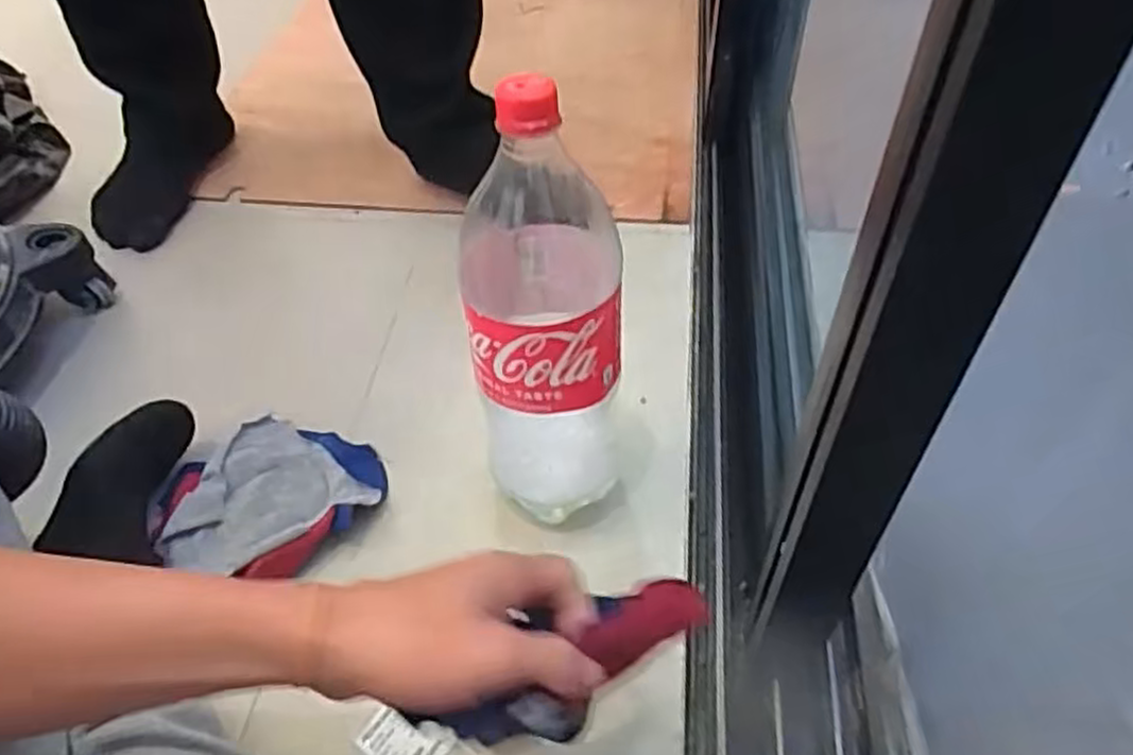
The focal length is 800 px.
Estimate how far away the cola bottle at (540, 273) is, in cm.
47.8
